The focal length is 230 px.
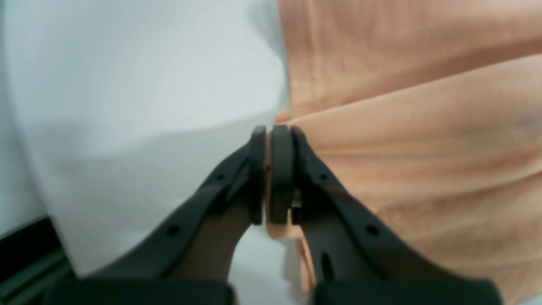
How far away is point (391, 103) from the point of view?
0.14 meters

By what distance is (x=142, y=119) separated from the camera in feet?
0.68

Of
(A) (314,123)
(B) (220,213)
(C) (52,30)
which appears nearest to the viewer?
(B) (220,213)

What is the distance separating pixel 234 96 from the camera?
0.583 feet

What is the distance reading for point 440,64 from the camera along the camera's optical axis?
0.14 metres

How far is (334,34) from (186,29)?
4.42 inches

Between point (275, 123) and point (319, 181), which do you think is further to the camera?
point (275, 123)

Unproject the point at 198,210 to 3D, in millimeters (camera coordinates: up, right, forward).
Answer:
(-17, -23, 69)

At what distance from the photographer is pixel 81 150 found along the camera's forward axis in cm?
23.9

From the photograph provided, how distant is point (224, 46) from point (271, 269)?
0.19 meters

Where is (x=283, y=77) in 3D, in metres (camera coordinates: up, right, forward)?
(0.055, 0.005, 0.163)

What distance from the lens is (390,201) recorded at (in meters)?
0.15

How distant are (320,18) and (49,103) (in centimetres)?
28.5

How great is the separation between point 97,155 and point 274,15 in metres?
0.22

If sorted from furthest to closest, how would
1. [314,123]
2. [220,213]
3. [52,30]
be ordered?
[52,30] > [314,123] > [220,213]

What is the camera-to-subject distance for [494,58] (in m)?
0.14

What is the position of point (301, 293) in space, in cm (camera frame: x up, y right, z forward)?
(-12.0, 2.2, 19.8)

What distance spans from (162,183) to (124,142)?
55 millimetres

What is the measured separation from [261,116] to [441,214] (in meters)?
0.14

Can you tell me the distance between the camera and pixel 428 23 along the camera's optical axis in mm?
136

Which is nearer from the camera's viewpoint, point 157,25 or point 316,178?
point 316,178

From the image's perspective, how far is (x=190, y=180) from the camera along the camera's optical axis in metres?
0.21
